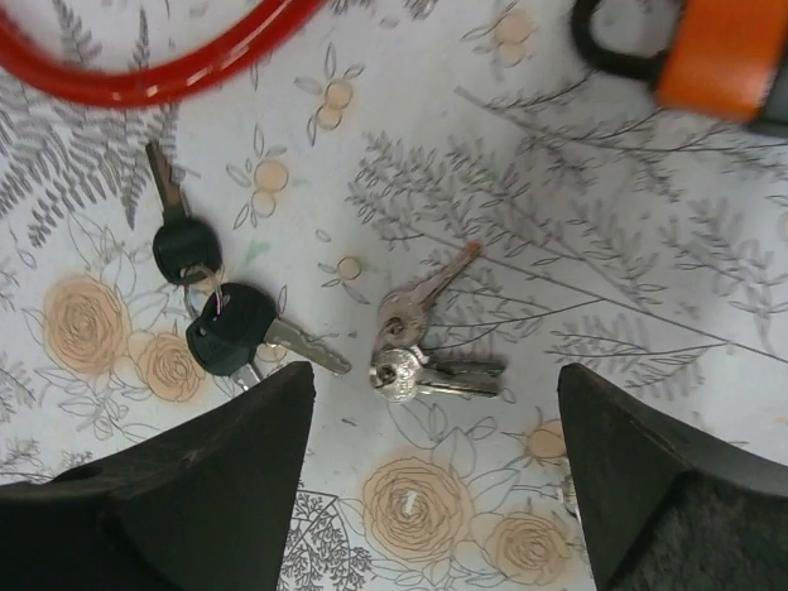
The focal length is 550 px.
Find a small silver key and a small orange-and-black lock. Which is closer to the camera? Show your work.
Small silver key: at (404, 375), depth: about 18.8 cm
Small orange-and-black lock: at (746, 70), depth: about 14.2 cm
Depths: 14.2 < 18.8
Answer: small orange-and-black lock
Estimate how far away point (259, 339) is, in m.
0.190
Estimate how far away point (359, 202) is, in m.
0.187
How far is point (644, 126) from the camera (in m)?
0.167
